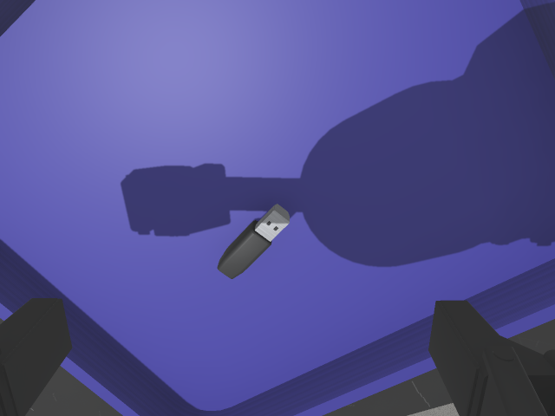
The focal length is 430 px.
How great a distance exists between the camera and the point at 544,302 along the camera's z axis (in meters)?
0.163

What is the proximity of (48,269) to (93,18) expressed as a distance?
11.2 centimetres

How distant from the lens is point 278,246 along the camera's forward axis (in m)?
0.181

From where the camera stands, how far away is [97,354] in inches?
7.94

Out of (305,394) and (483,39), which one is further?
(305,394)

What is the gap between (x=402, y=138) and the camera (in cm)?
15.6

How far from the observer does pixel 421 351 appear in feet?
0.593

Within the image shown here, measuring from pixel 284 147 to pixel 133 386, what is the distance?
14.0 centimetres

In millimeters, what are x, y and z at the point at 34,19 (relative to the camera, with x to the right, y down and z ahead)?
(-82, -63, 144)

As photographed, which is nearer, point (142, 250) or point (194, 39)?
point (194, 39)

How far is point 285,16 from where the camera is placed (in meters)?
0.140

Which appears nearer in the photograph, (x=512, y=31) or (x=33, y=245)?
(x=512, y=31)

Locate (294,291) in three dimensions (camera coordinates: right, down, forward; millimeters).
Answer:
(8, 37, 191)

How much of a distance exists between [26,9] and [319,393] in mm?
191

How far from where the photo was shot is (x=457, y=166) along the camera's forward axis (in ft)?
0.524

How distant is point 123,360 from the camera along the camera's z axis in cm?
21.2

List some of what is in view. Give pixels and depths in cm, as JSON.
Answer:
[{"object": "tray", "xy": [244, 129], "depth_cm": 15.8}, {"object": "plug", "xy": [252, 242], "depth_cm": 16.8}]
